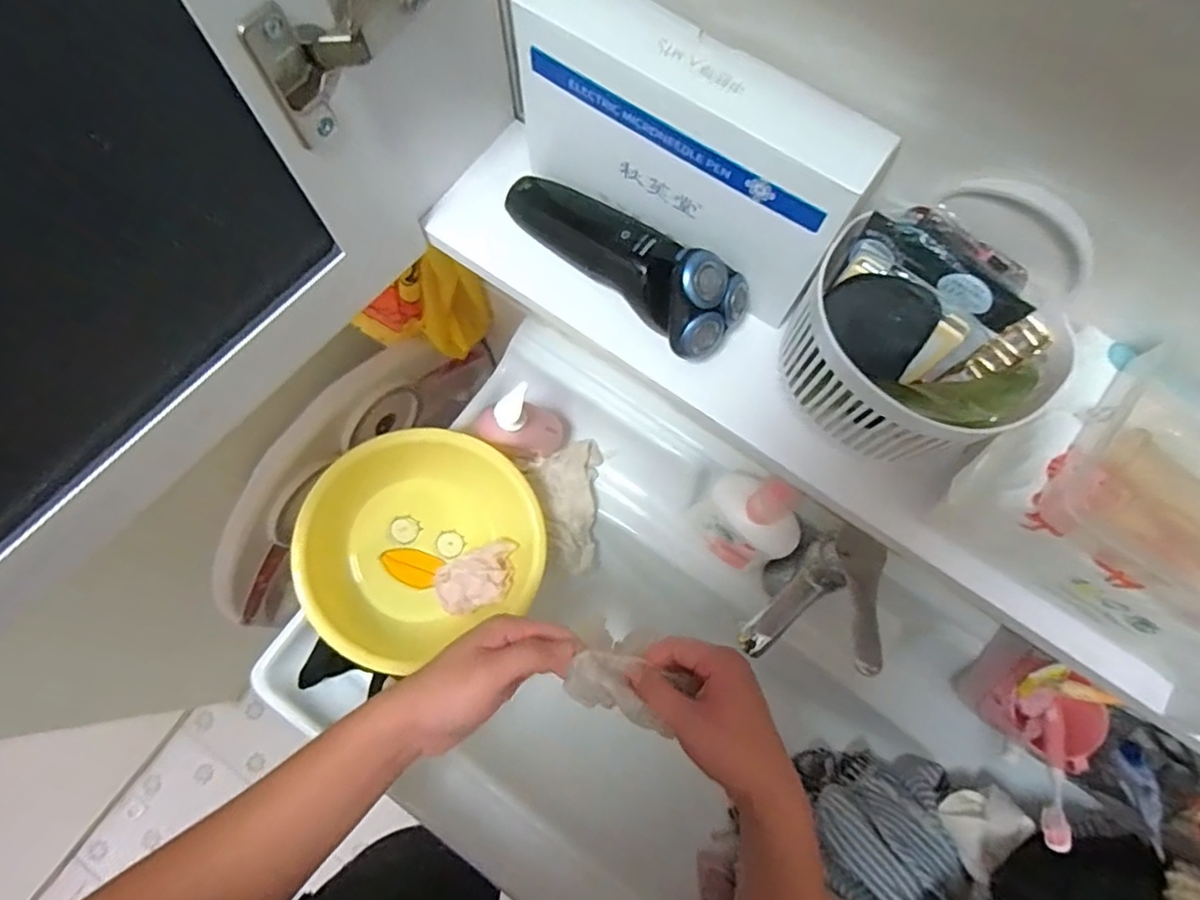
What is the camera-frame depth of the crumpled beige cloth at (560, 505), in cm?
70.8
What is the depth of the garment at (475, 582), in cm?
64.0
